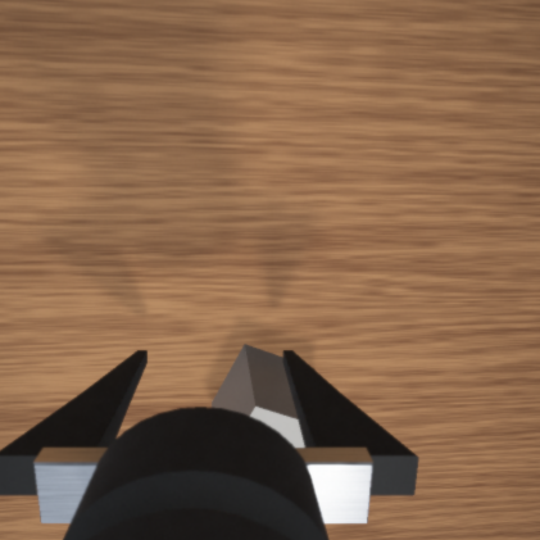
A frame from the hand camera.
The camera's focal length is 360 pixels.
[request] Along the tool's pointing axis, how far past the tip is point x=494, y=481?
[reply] 62 mm from the fingertips.
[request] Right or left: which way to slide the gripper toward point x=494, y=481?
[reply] Right for point x=494, y=481.
